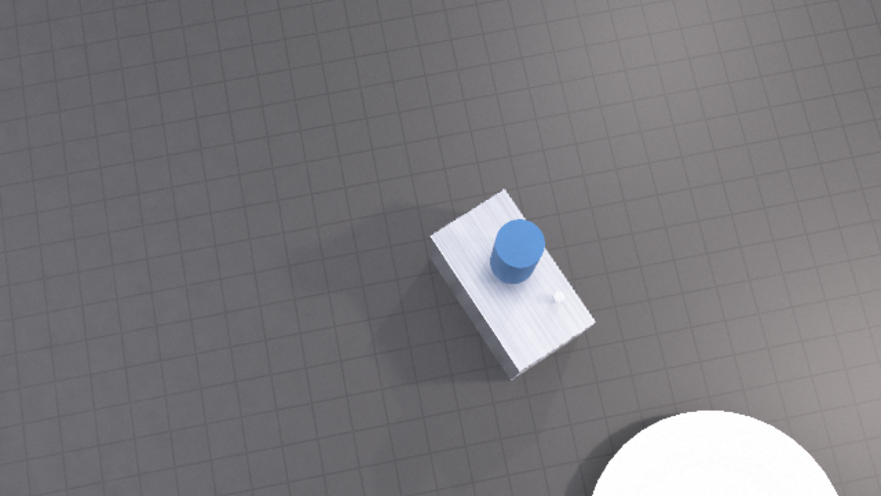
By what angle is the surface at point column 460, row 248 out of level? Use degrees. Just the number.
0
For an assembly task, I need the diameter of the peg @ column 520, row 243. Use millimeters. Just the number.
24
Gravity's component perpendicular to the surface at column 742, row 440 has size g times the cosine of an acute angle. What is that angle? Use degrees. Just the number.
22
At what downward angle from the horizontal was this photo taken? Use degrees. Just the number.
78
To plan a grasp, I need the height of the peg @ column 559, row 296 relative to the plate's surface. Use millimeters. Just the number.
9
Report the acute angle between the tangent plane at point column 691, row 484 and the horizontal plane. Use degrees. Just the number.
0
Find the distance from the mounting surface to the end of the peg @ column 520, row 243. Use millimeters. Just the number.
45
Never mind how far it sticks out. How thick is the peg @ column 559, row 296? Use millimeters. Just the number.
5
